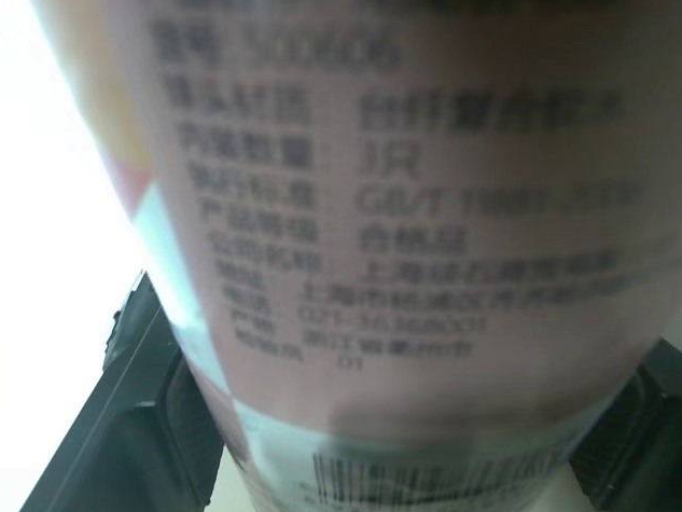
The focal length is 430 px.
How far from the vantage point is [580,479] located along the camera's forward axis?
0.064 metres

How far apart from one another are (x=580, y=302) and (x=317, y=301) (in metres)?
0.028

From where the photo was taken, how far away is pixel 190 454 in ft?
0.199

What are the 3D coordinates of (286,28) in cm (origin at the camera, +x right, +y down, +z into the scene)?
(-0.4, -1.8, 3.3)

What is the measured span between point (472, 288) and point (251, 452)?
37mm

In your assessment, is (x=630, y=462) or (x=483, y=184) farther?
(x=630, y=462)

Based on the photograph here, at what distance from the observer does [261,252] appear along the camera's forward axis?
0.044m

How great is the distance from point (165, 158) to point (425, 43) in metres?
0.027

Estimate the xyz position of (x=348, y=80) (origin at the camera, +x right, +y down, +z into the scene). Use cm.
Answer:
(0.1, -1.4, 3.4)

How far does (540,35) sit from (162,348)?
57 millimetres

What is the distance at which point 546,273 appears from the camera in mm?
42

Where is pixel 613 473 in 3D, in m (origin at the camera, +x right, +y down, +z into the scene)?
(0.039, 0.031, 0.060)

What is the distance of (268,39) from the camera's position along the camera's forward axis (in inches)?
1.31

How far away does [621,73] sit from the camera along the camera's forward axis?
0.033 metres

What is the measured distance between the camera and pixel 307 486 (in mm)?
55

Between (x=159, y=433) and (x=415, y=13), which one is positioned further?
(x=159, y=433)

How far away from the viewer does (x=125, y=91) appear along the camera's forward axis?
0.040 m

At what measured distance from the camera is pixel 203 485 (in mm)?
64
